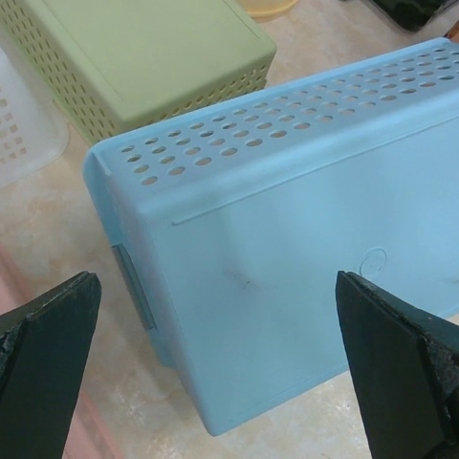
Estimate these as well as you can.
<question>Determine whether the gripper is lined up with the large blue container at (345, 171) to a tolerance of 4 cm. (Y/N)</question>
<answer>N</answer>
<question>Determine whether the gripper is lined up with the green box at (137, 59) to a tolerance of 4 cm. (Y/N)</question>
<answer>N</answer>
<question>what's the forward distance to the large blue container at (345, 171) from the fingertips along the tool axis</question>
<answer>0.084 m</answer>
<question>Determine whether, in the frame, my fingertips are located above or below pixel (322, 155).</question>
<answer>below</answer>
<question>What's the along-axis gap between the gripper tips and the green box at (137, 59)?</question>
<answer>0.274 m</answer>
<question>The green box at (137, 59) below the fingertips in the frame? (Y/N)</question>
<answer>N</answer>
